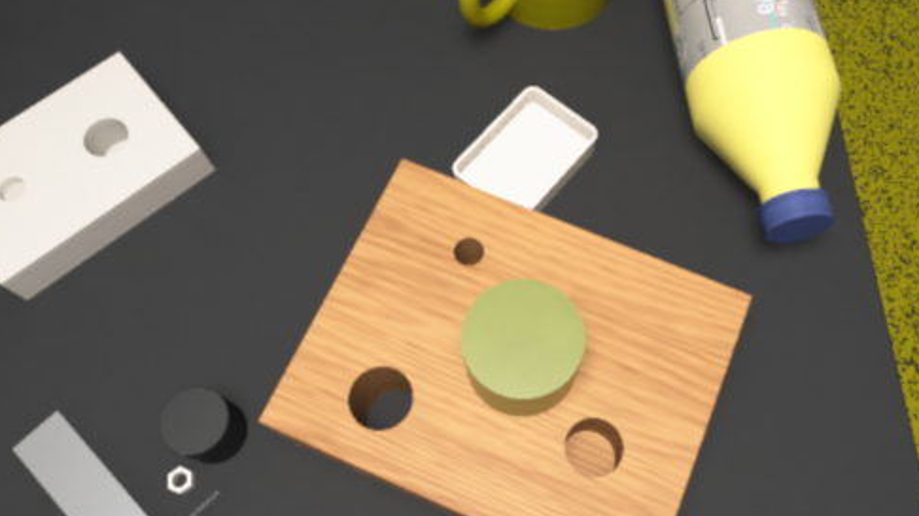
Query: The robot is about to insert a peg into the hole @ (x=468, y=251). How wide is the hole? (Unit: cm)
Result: 1.3
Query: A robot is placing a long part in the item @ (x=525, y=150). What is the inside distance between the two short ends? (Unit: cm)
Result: 6.0
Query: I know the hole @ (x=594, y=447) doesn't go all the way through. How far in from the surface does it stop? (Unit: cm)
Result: 3.0
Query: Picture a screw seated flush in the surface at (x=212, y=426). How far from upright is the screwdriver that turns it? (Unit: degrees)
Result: 1
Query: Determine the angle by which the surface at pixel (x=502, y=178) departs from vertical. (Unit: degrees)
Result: 90
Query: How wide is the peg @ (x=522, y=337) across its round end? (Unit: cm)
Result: 4.6
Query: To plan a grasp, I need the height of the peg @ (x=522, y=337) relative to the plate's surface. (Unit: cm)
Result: 3.4
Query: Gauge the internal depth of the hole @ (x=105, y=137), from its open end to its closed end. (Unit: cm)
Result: 2.1
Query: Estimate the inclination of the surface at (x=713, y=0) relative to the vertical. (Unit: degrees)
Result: 51
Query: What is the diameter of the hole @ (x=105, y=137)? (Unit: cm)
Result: 2.1
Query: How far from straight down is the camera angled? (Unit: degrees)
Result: 22
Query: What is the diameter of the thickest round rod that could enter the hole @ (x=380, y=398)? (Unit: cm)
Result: 2.6
